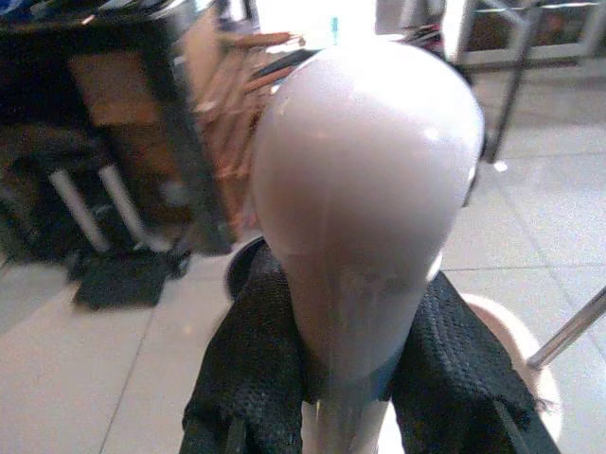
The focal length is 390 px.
Distance of point x=320, y=350 from the lens? A rough figure will do. Say it as you would aloud. sixty-four millimetres
Tell me the distance between the camera and point x=205, y=29. A rough figure will do. Say it as you would aloud. one thousand eighty-nine millimetres
How far into the scene is point x=153, y=69, counting from the camera? A rough figure will do. Say it as you would aloud. eight hundred twenty-six millimetres
Is the separation between point x=330, y=392 and the camera under 100 millimetres? yes
Would point x=125, y=214 be more than 570 millimetres from the camera in this shot? yes
